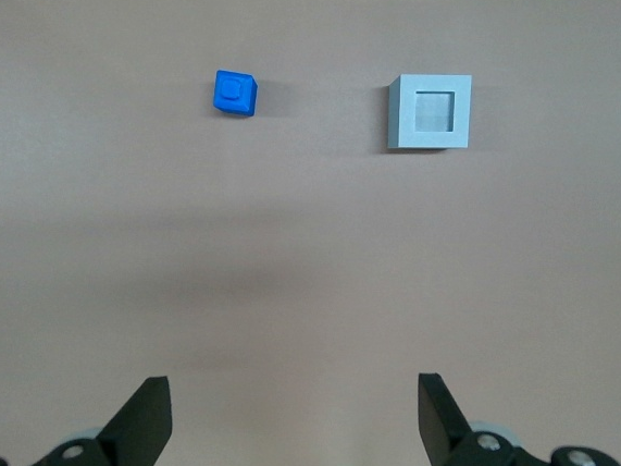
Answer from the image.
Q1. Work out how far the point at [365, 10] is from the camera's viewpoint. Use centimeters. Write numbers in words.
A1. fifty-seven centimetres

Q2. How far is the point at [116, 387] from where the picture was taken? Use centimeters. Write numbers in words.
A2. sixty-eight centimetres

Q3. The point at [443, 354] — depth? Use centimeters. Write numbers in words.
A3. sixty-seven centimetres

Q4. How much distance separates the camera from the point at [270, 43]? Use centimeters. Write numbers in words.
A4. fifty-eight centimetres

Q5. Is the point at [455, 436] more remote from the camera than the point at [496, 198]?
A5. no

